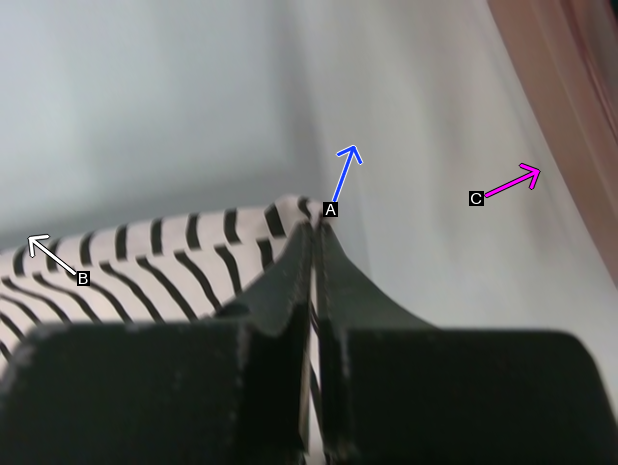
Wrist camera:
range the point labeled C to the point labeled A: 4 inches
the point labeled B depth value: 9 inches
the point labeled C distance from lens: 8 inches
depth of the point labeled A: 8 inches
